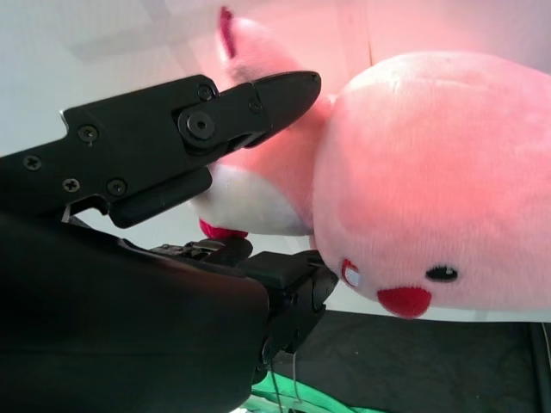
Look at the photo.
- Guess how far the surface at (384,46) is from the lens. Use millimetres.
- The surface at (384,46) sits about 152 mm away.
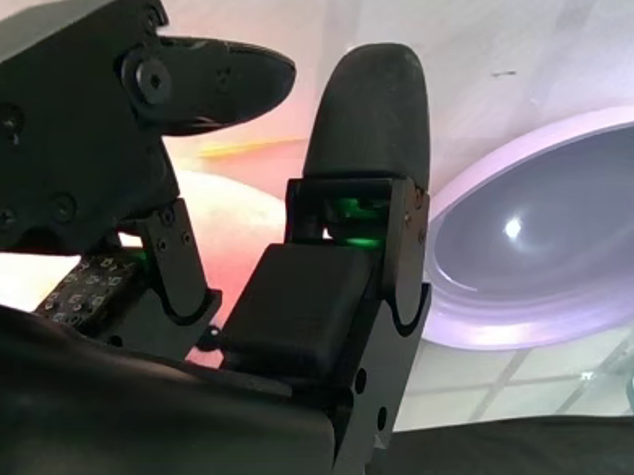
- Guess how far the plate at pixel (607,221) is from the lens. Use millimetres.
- The plate at pixel (607,221) sits about 340 mm away.
